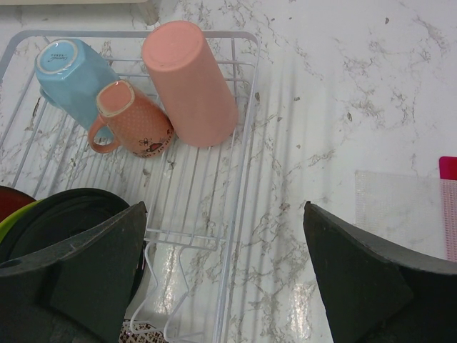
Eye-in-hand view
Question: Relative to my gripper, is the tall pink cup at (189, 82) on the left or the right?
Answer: Left

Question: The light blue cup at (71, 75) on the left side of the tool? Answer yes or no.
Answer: Yes

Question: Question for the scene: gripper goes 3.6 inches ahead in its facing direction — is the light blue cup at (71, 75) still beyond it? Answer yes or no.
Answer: Yes

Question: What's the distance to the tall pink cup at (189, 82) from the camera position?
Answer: 10.2 inches

